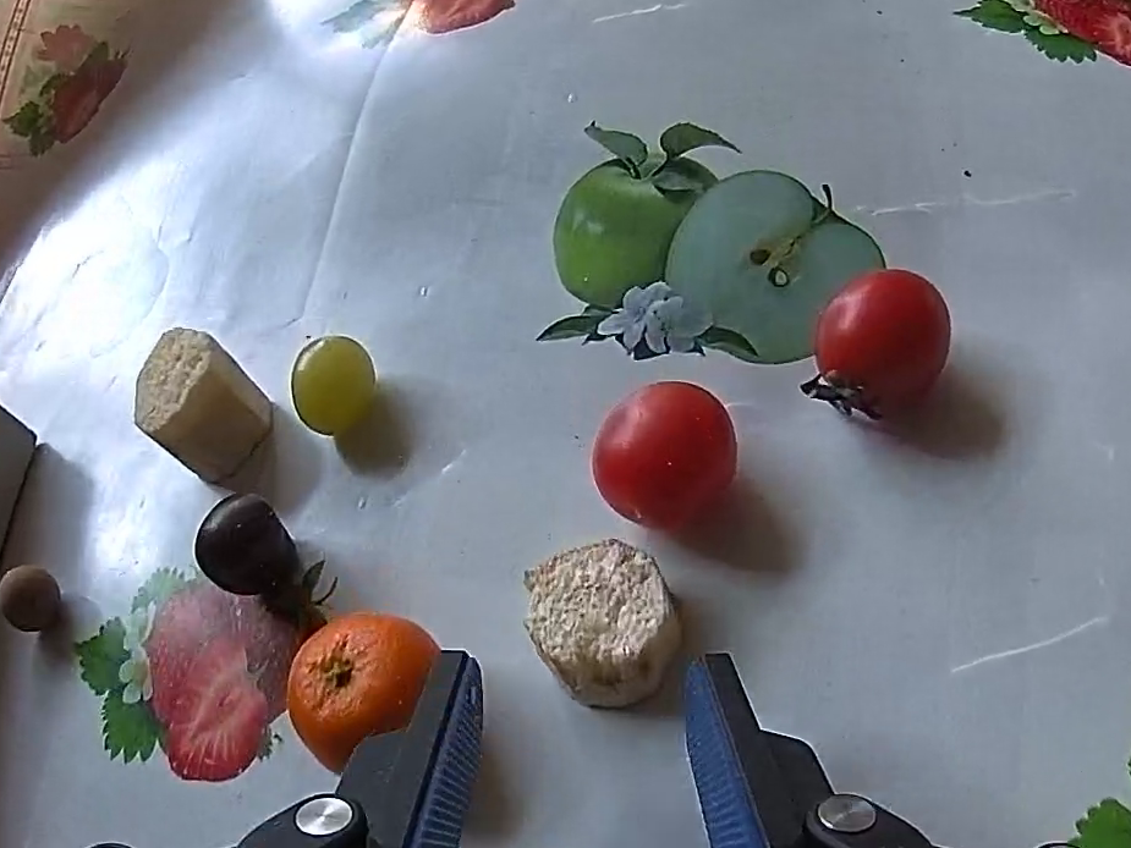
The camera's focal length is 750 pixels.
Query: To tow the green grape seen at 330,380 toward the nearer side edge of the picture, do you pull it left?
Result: Yes
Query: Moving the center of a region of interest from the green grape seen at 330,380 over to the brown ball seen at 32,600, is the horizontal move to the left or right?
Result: Left
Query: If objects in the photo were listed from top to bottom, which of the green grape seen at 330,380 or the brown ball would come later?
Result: The brown ball
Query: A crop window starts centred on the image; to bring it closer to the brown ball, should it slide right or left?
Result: Left
